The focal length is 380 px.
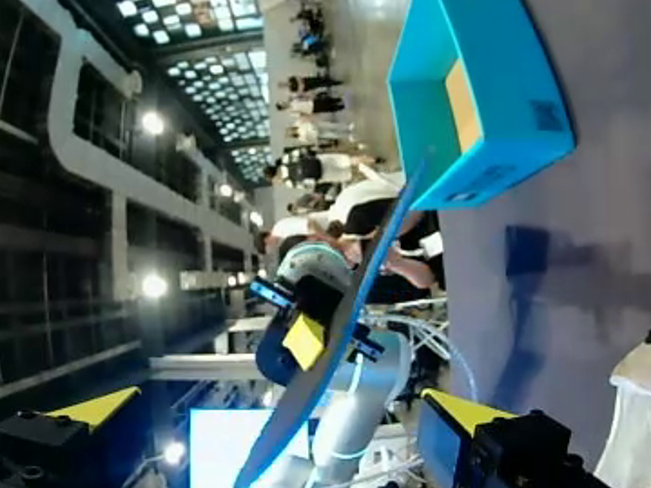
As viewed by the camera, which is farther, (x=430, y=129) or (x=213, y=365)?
(x=213, y=365)

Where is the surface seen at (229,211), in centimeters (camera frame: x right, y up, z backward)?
(-210.2, 72.8, -819.6)

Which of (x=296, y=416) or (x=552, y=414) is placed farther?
(x=552, y=414)

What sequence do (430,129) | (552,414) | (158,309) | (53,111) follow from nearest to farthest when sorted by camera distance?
(552,414) → (430,129) → (53,111) → (158,309)

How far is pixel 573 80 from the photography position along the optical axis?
0.368m

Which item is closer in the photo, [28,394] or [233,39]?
[28,394]

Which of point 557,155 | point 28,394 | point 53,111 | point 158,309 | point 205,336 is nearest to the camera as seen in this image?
point 557,155

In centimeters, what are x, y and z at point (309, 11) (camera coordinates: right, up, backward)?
(-19.8, 444.1, -634.3)

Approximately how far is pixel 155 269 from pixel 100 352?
2.106 metres

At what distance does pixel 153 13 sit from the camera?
5896 mm

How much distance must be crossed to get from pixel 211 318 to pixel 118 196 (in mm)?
3305

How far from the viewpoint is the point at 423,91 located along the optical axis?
77.2 cm

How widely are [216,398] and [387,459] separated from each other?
411.3cm

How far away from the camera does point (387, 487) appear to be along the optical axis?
3459 mm

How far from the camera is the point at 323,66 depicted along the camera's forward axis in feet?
22.965

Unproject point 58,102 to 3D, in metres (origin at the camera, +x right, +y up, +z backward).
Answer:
(-4.116, 2.308, -4.642)

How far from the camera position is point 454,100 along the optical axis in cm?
75.2

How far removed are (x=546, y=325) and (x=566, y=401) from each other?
4.70 inches

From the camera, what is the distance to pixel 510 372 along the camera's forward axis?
1.985 ft

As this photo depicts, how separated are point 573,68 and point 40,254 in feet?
20.008

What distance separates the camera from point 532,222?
0.527 meters

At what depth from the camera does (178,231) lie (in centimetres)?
779.9

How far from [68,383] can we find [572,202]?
6.465 metres
